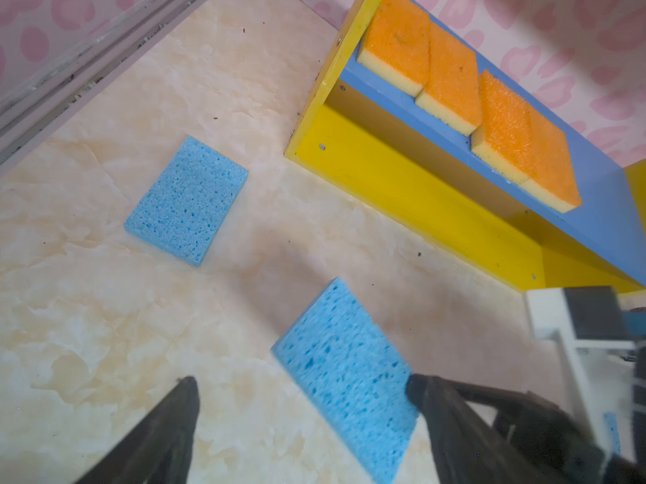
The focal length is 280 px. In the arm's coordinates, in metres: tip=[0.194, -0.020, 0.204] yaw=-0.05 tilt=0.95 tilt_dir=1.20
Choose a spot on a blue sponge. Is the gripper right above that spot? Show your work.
Blue sponge: at (175, 219)
Where the gripper would land: (217, 377)
Offset right in the picture ≈ -0.059 m
Offset up in the picture ≈ 0.134 m
Picture right, in the arm's axes = (cos(yaw), sin(yaw)) = (cos(-0.05), sin(-0.05)) = (0.999, -0.050)
Picture up, in the arm's axes = (-sin(yaw), cos(yaw)) = (0.050, 0.999)
Move = offset right × picture right + offset up × picture up = -0.059 × (0.999, -0.050) + 0.134 × (0.050, 0.999) = (-0.052, 0.137) m
New position = tip + move = (0.194, -0.020) + (-0.052, 0.137) = (0.142, 0.117) m
Distance to move = √((-0.052)² + 0.137²) = 0.147 m
Lined up (within 0.02 m)? 0.147 ≥ 0.02, so no
